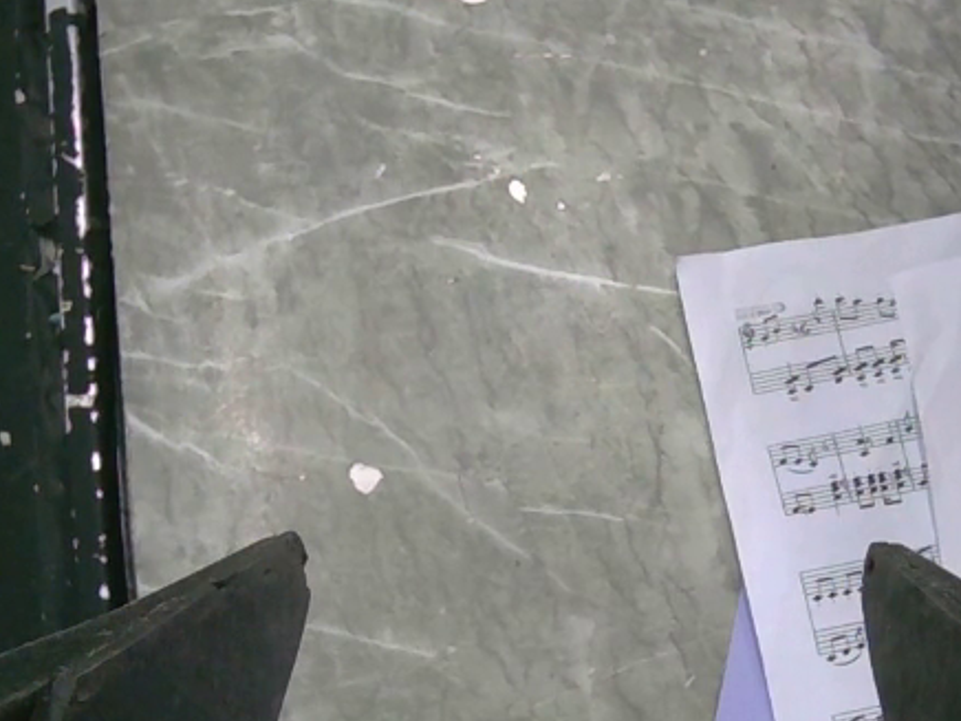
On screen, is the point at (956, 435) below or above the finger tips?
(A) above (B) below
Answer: A
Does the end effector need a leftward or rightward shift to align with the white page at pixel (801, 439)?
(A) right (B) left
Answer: A
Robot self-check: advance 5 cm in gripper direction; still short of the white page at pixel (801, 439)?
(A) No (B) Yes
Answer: B
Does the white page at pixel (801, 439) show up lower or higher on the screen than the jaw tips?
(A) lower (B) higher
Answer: B
